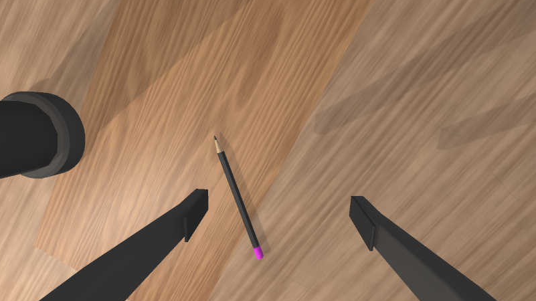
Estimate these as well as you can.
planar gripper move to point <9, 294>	left: 13.4 inches, then down: 6.7 inches
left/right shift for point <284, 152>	right: 0.2 inches
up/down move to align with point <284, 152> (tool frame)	up: 0.9 inches
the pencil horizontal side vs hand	left
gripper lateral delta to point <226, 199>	left: 2.1 inches
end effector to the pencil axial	2.2 inches
